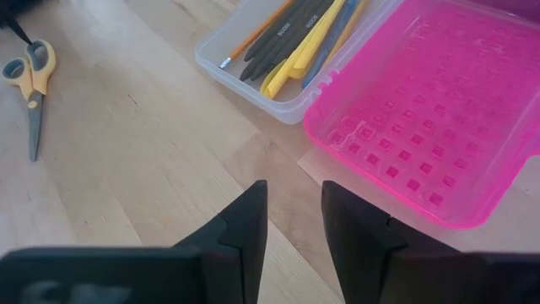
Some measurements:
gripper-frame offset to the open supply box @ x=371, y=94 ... Right: 8cm, up: 2cm, forward: 15cm
